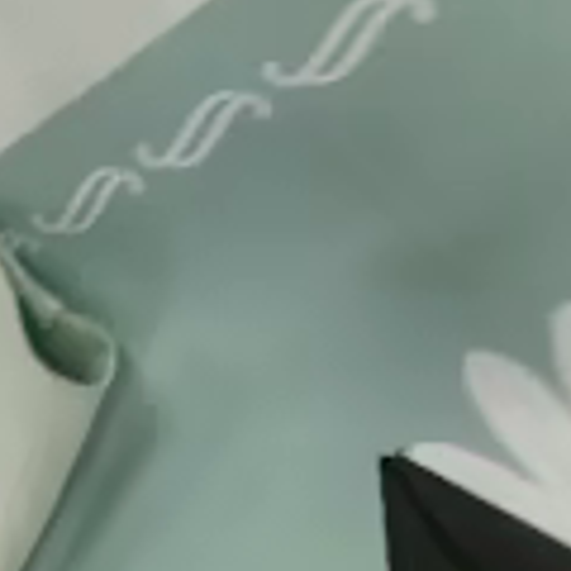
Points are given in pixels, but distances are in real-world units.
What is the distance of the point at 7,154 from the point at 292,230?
0.245 feet

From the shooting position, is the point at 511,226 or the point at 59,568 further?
the point at 59,568

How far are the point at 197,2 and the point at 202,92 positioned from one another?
17 millimetres

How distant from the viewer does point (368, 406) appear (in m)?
0.22

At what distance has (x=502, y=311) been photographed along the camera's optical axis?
20.0 centimetres

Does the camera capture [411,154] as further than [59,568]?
No

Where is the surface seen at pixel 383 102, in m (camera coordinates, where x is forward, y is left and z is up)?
(0.197, -0.017, 0.033)

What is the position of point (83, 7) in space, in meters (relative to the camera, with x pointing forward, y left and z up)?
(0.220, 0.041, 0.057)

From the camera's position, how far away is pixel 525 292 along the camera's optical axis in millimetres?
197

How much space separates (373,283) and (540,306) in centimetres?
3.1

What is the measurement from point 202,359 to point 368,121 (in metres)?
0.07

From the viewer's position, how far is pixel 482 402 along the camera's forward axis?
8.22 inches

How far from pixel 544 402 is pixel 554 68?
0.06m

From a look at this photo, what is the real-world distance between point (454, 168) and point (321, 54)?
32 mm

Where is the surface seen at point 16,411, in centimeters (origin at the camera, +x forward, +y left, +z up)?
(26.7, 6.7, -3.2)

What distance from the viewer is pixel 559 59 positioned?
180mm

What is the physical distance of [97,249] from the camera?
0.793 feet

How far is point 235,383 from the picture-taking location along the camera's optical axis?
23.5 cm

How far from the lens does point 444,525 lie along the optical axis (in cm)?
16.7

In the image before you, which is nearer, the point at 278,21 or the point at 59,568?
the point at 278,21

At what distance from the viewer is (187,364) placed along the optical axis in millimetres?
240
